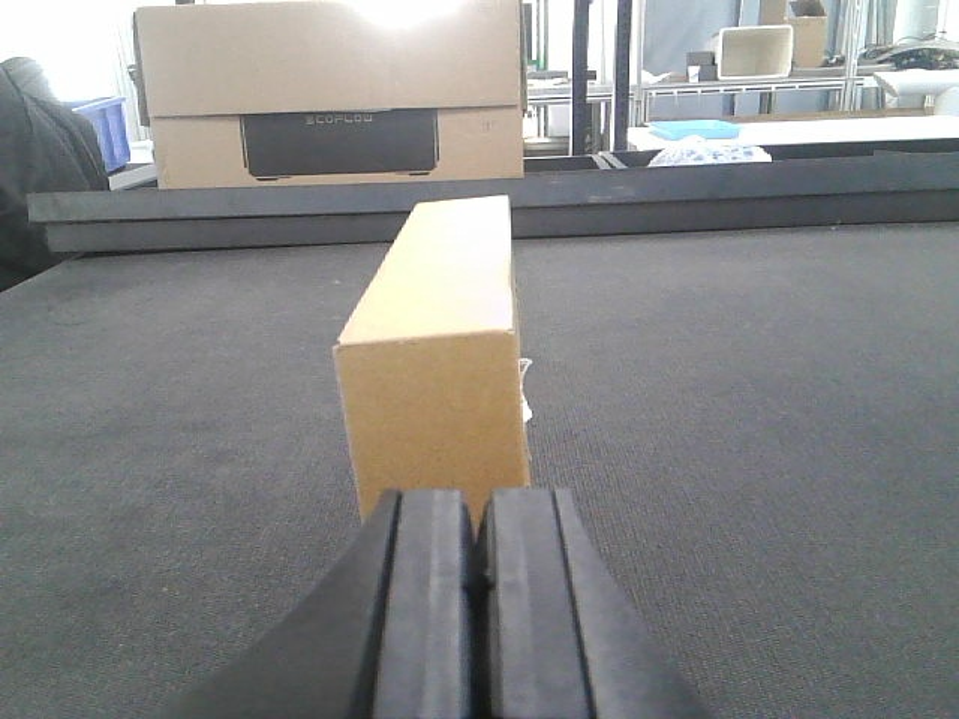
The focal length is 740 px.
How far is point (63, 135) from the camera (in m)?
1.215
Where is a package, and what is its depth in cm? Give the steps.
Location: (438, 352)
Edges: (335, 372), (519, 357)
Size in the image = sqrt((519 - 335)^2 + (372 - 357)^2) = 185 px
True size: about 5.4 cm
Distance = focal length * true size / size in the image = 740 * 5.4 / 185 = 21.6 cm
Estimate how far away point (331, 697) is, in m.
0.069
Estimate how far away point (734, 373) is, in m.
0.551
